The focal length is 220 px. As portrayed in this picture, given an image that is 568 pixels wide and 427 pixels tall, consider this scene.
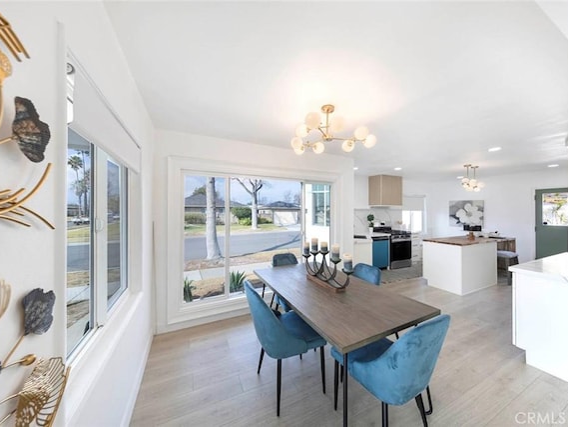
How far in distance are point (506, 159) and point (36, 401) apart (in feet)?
19.9

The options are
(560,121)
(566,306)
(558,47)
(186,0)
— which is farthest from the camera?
(560,121)

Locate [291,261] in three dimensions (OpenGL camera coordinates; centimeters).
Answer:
(10, -63, -291)

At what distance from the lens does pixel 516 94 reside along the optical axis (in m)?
1.84

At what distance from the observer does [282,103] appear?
6.44 ft

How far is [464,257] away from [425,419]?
3.27m

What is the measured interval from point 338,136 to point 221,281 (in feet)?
8.17

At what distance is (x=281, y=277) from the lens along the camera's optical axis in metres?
2.23

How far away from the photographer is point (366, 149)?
3485mm

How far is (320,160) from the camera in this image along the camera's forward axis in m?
3.62

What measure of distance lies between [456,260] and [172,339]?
4.44 metres

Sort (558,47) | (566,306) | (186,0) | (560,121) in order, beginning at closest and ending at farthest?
(186,0), (558,47), (566,306), (560,121)

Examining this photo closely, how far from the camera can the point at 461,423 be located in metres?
1.49

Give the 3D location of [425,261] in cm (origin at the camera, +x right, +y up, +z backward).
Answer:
(271, -92, -430)

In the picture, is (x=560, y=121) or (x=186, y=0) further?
(x=560, y=121)

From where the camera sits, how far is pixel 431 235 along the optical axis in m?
7.35

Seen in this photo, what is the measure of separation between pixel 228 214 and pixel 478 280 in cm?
446

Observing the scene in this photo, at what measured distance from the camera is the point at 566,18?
3.23 feet

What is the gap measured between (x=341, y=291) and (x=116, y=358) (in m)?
1.58

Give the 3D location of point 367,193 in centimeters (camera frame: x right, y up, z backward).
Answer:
(227, 55, -607)

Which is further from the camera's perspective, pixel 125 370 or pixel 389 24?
pixel 125 370

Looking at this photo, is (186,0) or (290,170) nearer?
(186,0)

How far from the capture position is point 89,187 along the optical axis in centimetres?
129
